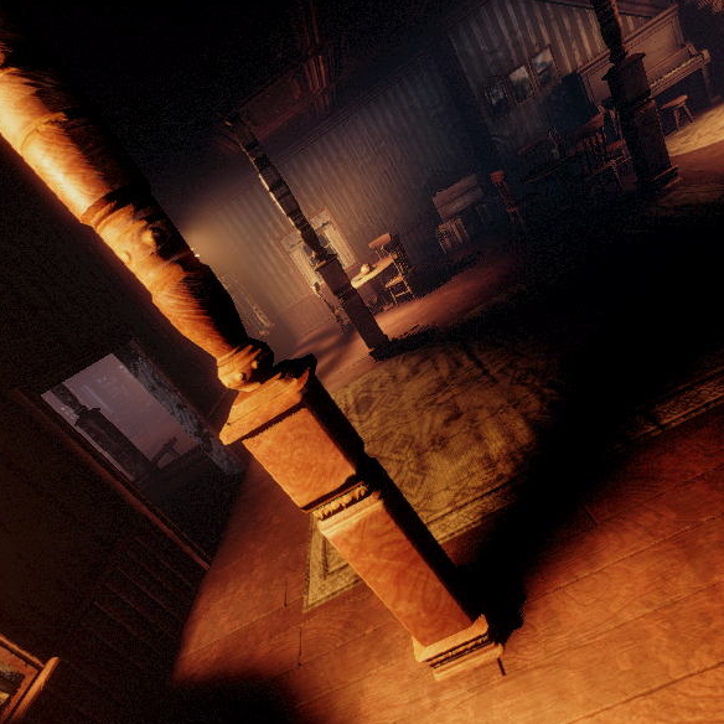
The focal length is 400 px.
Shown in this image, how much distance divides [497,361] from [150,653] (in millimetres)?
3878

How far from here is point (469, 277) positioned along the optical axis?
705 cm

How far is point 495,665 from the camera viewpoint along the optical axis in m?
1.82

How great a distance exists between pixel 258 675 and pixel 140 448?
15.9 m

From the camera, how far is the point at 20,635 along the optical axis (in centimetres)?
243

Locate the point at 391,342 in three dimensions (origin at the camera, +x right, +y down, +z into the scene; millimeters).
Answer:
(472, -298, 6301)

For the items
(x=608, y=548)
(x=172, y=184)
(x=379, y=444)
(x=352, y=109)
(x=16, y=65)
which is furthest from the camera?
(x=352, y=109)

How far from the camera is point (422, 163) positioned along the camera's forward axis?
9809mm

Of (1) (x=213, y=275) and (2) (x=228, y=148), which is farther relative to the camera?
(2) (x=228, y=148)

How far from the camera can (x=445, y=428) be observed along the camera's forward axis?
3567 mm

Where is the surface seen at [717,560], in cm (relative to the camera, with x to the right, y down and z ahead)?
(155, 87, 167)

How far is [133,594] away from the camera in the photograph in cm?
314

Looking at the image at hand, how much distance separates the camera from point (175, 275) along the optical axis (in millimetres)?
1287

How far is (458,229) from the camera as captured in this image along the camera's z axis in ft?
29.7

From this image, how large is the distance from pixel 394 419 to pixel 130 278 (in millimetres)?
4240

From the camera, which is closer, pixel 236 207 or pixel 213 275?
pixel 213 275

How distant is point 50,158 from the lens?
1.13 m

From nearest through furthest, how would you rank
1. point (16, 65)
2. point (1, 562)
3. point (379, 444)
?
point (16, 65) → point (1, 562) → point (379, 444)

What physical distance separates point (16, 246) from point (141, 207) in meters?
4.10

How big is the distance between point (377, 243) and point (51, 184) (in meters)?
8.19

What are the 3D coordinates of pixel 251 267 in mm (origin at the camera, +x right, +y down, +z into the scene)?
(-2887, -2469, 10510)

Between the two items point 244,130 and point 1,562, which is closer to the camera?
point 1,562

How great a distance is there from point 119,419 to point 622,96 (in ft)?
78.1
